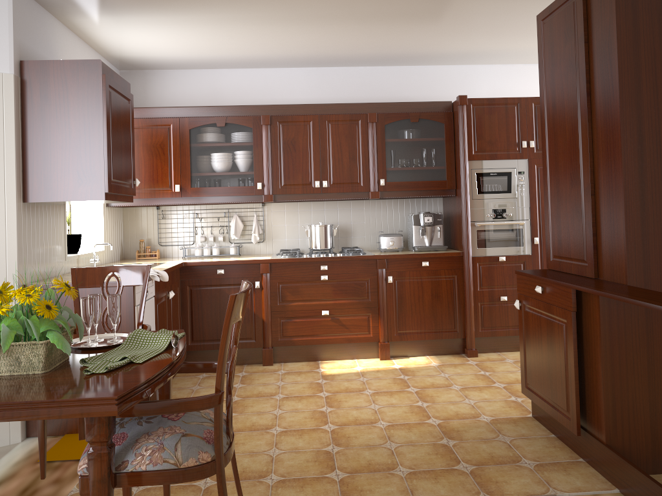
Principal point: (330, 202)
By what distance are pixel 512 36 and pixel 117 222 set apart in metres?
3.49

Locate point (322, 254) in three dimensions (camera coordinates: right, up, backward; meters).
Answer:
(-0.06, -0.41, -4.45)

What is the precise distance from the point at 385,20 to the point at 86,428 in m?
3.27

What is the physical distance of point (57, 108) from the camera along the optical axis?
313cm

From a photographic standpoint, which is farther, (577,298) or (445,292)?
(445,292)

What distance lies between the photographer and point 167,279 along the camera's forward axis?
11.5 feet

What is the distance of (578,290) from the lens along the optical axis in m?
2.58

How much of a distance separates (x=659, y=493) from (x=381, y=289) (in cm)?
256

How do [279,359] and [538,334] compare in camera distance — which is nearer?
[538,334]

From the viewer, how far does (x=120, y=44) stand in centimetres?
421

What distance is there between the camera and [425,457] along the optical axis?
264cm

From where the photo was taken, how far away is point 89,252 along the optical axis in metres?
4.17

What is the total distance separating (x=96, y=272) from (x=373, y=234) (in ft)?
9.48

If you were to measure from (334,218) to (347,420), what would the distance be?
2158mm

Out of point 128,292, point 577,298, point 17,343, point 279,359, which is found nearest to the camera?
point 17,343

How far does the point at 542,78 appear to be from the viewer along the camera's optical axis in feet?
10.2

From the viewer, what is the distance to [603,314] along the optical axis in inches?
94.4

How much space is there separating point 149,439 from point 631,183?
2.10m

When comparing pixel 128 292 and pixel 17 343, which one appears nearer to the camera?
pixel 17 343

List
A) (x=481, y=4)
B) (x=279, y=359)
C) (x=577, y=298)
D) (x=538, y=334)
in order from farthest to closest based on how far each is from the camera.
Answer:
(x=279, y=359) → (x=481, y=4) → (x=538, y=334) → (x=577, y=298)

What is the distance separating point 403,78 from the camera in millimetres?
5099

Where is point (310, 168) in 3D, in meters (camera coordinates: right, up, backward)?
(-0.16, 0.27, -4.57)

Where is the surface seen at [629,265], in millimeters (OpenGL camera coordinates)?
(1258, -265, -2410)
